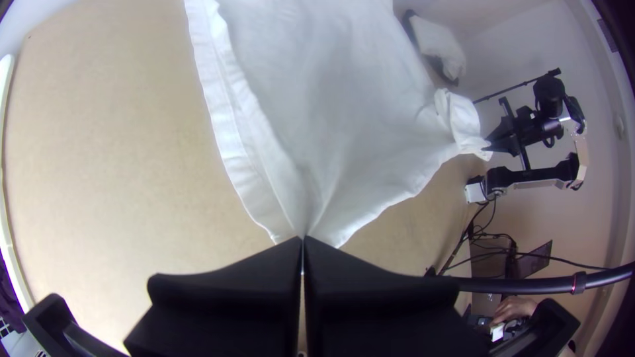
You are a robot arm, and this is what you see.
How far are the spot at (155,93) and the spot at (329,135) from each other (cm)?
24.2
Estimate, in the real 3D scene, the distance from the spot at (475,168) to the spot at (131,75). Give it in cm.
92.1
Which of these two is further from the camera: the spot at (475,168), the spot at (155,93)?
spot at (475,168)
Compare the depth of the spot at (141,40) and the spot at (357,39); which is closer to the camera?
spot at (141,40)
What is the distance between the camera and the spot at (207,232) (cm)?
22.5
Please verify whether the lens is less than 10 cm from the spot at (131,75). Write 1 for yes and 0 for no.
0
